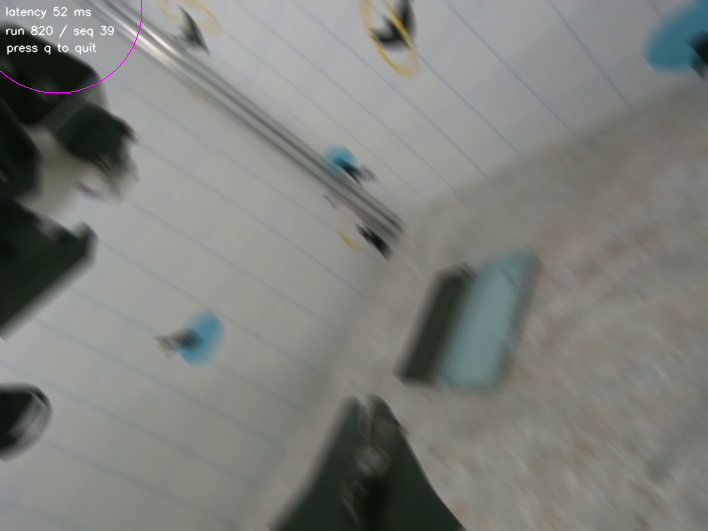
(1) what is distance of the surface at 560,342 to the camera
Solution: 13.5 inches
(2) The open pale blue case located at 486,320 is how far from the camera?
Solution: 17.2 inches
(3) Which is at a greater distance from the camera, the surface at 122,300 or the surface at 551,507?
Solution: the surface at 122,300
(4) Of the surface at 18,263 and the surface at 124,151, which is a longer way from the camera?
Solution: the surface at 124,151
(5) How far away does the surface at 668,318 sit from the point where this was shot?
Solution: 11.1 inches
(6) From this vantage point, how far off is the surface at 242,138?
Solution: 31.0 inches
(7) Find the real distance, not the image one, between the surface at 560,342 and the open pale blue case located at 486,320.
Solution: 3.9 inches
